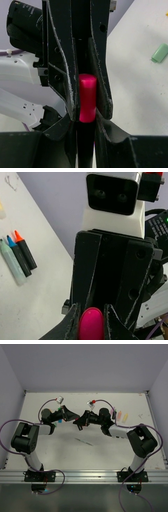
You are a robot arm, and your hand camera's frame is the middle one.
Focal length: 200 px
- Is it the surface at [42, 318] or the surface at [39, 211] that's closer to the camera? Tell me briefly.
- Closer: the surface at [42, 318]
- How far does the camera sit from the surface at [80, 210]? Answer in a sentence.
- The surface at [80, 210] sits about 75.5 centimetres away.
- How far off is the surface at [5, 230] from whoever took this picture? Answer in a sentence.
- It's roughly 48.7 centimetres from the lens.
- which is nearer, the surface at [131, 284] or the surface at [8, 276]
Tell me briefly.
- The surface at [131, 284], it seems.
- What's the camera's distance to the surface at [43, 295]? Answer in a sentence.
- It's 50.5 centimetres away.
- How much distance lies between the surface at [8, 276] and the surface at [43, 295], point to point? Tell me briefly.
- Roughly 11.1 centimetres in a straight line.
